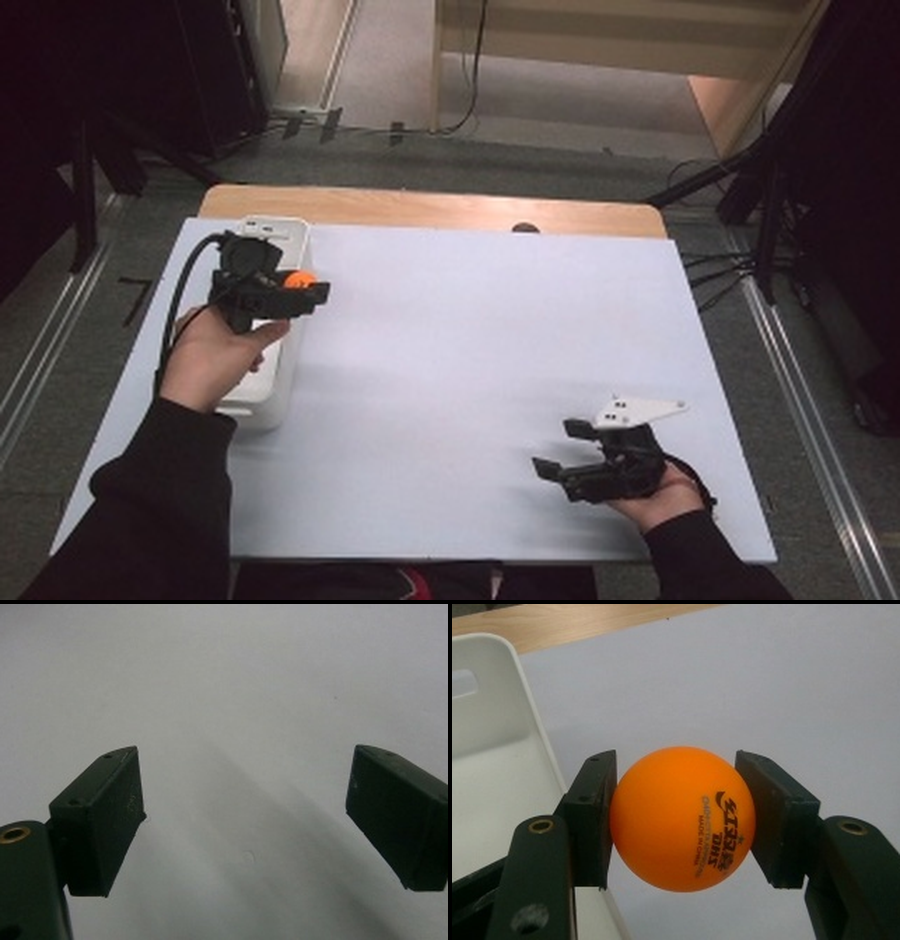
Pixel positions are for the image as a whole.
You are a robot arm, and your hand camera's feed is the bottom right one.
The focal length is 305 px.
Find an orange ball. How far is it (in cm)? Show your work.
Position in the image: (680, 817)
Edges: (611, 819), (755, 819)
Size in the image = 755 - 611 = 144 px
Actual size ≈ 4.1 cm
Distance = focal length × actual size / size in the image = 305 × 4.1 / 144 = 8.7 cm
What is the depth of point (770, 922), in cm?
21.7
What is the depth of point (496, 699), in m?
0.22
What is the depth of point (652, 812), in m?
0.08
